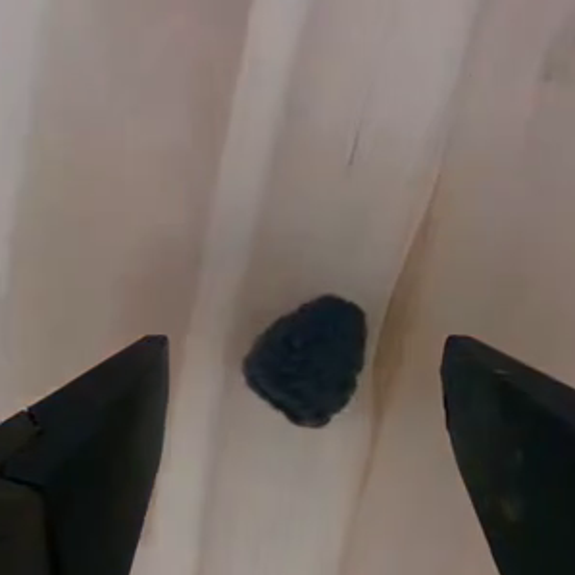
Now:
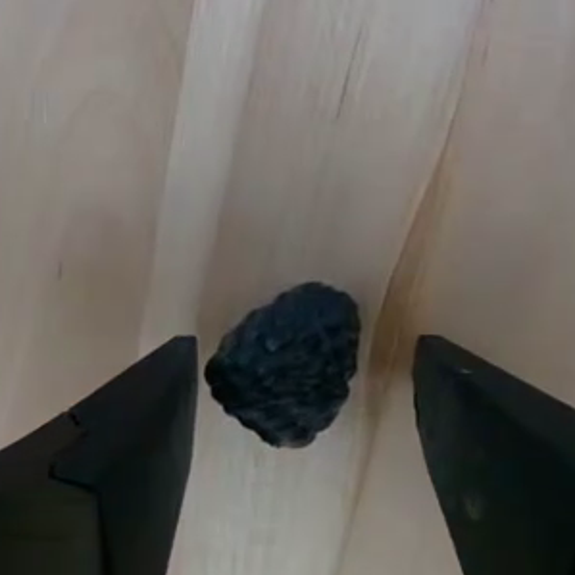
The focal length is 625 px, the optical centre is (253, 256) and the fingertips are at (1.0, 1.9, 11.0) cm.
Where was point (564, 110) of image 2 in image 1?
[528, 163]
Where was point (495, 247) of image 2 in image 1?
[477, 269]
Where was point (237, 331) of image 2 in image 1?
[267, 332]
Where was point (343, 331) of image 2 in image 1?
[352, 334]
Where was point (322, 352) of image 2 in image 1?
[336, 350]
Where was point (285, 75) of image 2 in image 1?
[307, 133]
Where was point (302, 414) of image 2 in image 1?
[320, 398]
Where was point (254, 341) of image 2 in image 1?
[281, 340]
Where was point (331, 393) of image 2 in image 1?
[344, 382]
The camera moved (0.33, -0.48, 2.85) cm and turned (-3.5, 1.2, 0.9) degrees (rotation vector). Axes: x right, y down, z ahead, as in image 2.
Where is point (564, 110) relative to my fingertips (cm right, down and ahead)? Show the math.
In image 1: (528, 163)
Lens distortion: small
Without the rotation = (528, 163) rotated by (3.5, -1.2, -0.9) degrees = (514, 120)
Disparity in x = 514 - 564 = -50 px
Pixels from centre = 514 - 253 = 261 px
Depth = (focal length * move right - pixels from centre * move ahead) / disparity = (625 * 0.33 - 261 * 2.85) / (-50) = (206.25 - 743.85) / (-50) = -537.6 / (-50) = 10.8 cm
Right of the camera = (x - centre x) * depth / focal length = (564 - 253) * 10.8 / 625 = 5.4 cm
Down from the camera = (y - centre y) * depth / focal length = (110 - 256) * 10.8 / 625 = -2.5 cm
From the fingertips = (right, down, depth) - fingertips = (5.4, -2.5, 10.8) - (1.0, 1.9, 11.0) = (4.4, -4.4, -0.2) cm
Between the fingers? no
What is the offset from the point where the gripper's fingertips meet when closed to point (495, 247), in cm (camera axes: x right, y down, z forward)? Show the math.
In image 1: (477, 269)
Lens distortion: small
Without the rotation = (477, 269) rotated by (3.5, -1.2, -0.9) degrees = (462, 227)
Disparity in x = 462 - 495 = -33 px
Pixels from centre = 462 - 253 = 209 px
Depth = (focal length * move right - pixels from centre * move ahead) / disparity = (625 * 0.33 - 209 * 2.85) / (-33) = (206.25 - 595.65) / (-33) = -389.4 / (-33) = 11.8 cm
Right of the camera = (x - centre x) * depth / focal length = (495 - 253) * 11.8 / 625 = 4.6 cm
Down from the camera = (y - centre y) * depth / focal length = (247 - 256) * 11.8 / 625 = -0.2 cm
From the fingertips = (right, down, depth) - fingertips = (4.6, -0.2, 11.8) - (1.0, 1.9, 11.0) = (3.6, -2.1, 0.8) cm
Between the fingers? no
